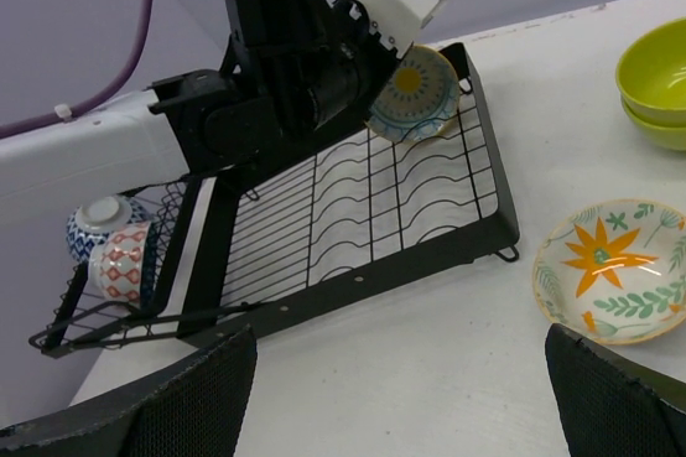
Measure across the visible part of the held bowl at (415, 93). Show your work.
Physical span ≈ 11.4 cm
Opposite edges: (391, 141), (447, 60)
Span in pixels = sqrt((447 - 391)^2 + (141 - 60)^2) = 98 px
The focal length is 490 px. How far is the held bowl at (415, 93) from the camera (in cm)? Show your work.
Depth = focal length * physical span / span in pixels = 490 * 11.4 / 98 = 57.0 cm
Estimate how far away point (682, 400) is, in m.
0.09
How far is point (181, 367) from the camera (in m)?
0.11
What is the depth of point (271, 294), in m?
0.59
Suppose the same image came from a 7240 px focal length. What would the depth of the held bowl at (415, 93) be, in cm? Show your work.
Depth = focal length * physical span / span in pixels = 7240 * 11.4 / 98 = 842.2 cm
